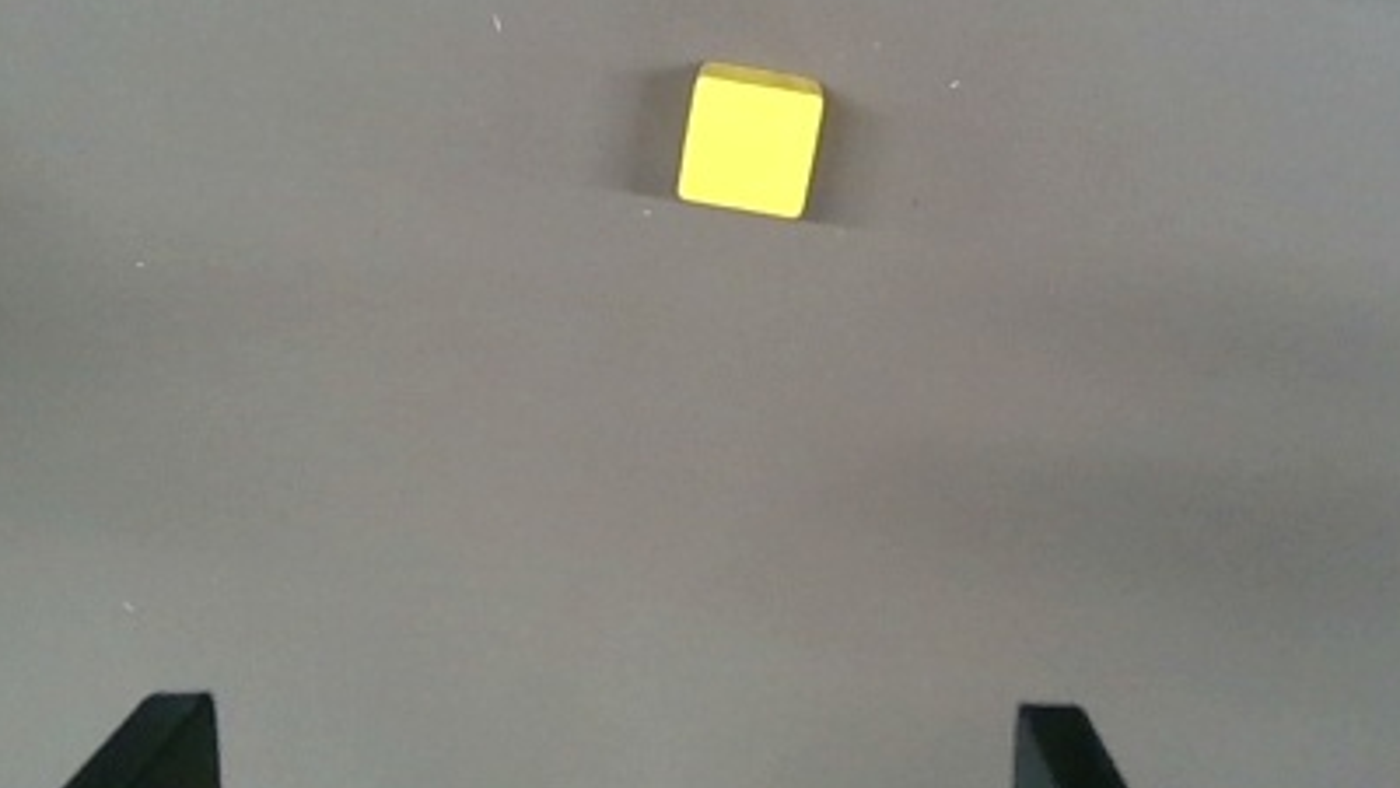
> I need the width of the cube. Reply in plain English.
The physical width of the cube comes out to 5.3 centimetres.
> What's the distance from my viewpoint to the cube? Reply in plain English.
From where the picture was taken, the cube is about 52.5 centimetres away.
